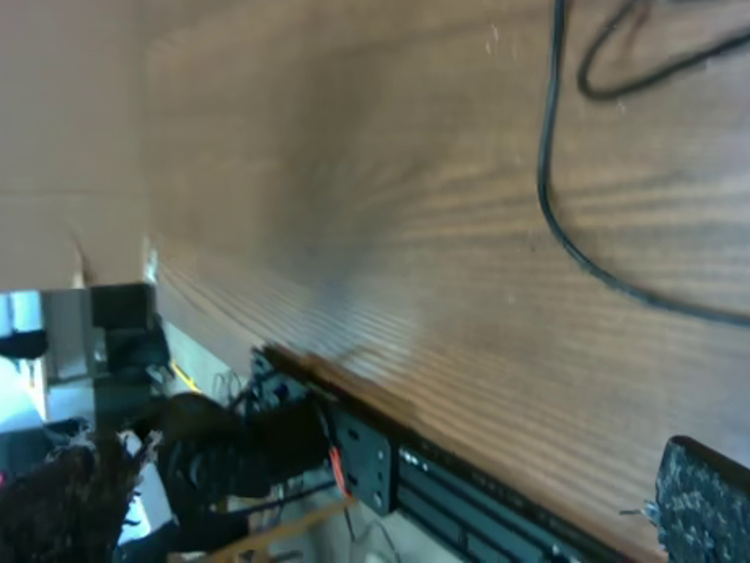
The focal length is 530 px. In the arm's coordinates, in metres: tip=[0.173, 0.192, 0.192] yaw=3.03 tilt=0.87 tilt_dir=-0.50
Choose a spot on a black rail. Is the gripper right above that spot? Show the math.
Black rail: pixel (424, 464)
Where the gripper would land: (747, 306)
Gap right in the picture ≈ -0.186 m
Gap up in the picture ≈ -0.143 m
Picture right, in the arm's axes = (cos(yaw), sin(yaw)) = (cos(3.03), sin(3.03)) = (-0.994, 0.111)
Picture up, in the arm's axes = (-sin(yaw), cos(yaw)) = (-0.111, -0.994)
Move = gap right × picture right + gap up × picture up = -0.186 × (-0.994, 0.111) + (-0.143) × (-0.111, -0.994) = (0.201, 0.121) m
Goal = tip + move = (0.173, 0.192) + (0.201, 0.121) = (0.374, 0.313) m
Length of the move = √(0.201² + 0.121²) = 0.235 m
Lined up (within 0.02 m)? 0.235 ≥ 0.02, so no
